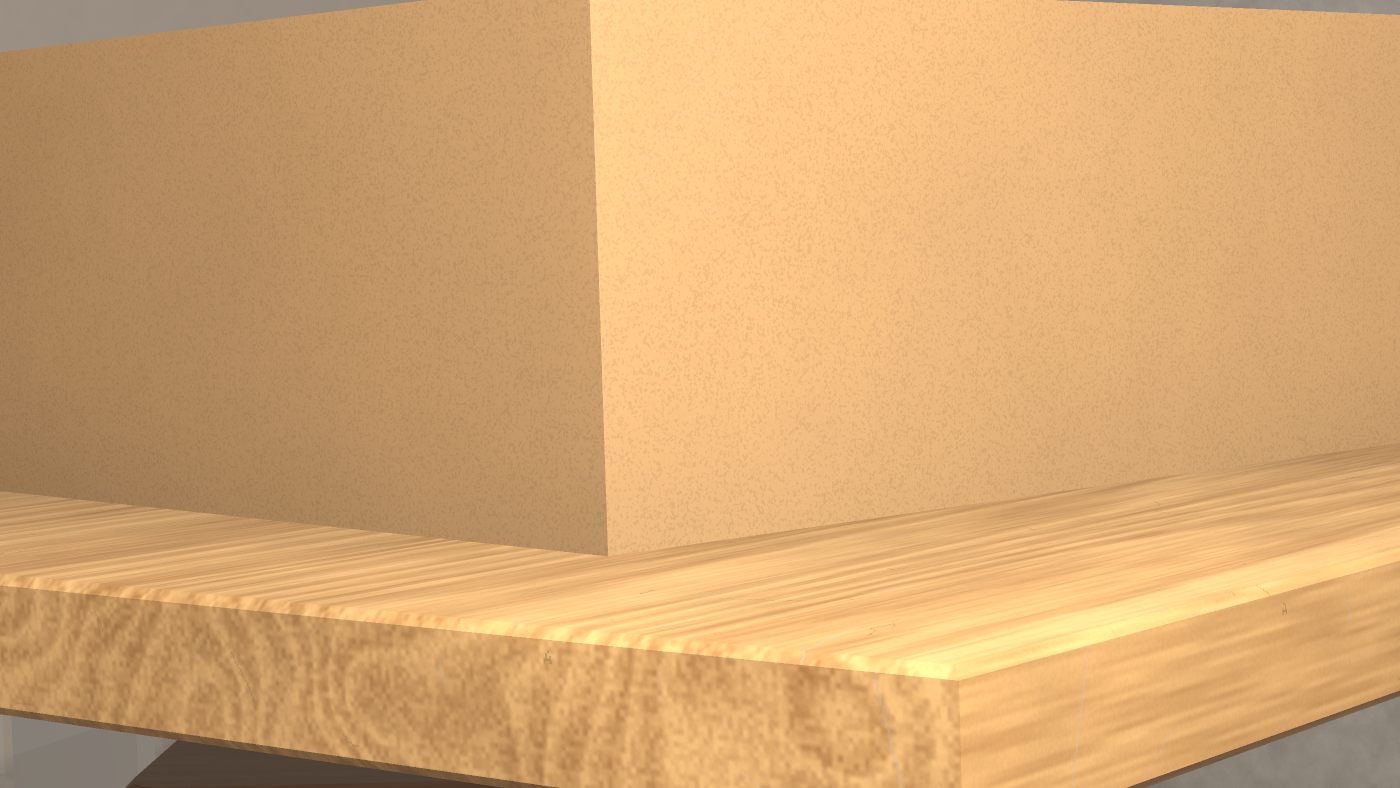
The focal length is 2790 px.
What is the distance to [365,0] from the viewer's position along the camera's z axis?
4956 mm

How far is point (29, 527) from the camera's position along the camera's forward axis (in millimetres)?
676

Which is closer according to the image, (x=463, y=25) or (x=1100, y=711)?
(x=1100, y=711)

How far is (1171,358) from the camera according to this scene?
0.715m

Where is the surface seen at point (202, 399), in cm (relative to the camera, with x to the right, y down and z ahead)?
(-12.4, 0.1, 69.4)

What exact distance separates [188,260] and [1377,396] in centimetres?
32.9

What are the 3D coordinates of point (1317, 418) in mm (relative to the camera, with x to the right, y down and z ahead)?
(168, 7, 759)

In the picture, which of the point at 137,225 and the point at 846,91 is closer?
the point at 846,91

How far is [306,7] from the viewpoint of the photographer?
4.870 metres

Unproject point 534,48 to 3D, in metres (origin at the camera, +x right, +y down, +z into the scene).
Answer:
(-0.035, -0.073, 0.591)

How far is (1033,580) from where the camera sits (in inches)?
20.82

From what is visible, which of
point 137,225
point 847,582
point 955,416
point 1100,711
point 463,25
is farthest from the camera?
point 137,225

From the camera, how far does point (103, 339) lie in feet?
2.384

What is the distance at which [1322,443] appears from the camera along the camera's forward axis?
29.97 inches

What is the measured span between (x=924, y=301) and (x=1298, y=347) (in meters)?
0.150

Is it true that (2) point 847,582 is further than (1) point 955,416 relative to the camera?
No

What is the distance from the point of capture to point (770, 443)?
61.7 cm

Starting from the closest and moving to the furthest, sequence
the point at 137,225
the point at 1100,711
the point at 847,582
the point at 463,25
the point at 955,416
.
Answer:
the point at 1100,711
the point at 847,582
the point at 463,25
the point at 955,416
the point at 137,225

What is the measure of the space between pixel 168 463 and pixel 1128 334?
0.245 meters

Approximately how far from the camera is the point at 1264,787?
13.040ft

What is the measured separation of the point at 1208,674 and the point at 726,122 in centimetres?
17.6

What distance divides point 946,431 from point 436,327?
12.4cm

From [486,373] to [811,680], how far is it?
17.9 centimetres
